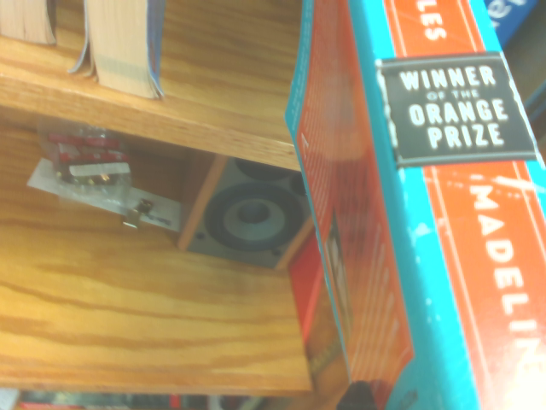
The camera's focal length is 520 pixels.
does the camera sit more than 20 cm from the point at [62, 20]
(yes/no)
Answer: yes
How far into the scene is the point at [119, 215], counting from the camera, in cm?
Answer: Its depth is about 57.7 cm.
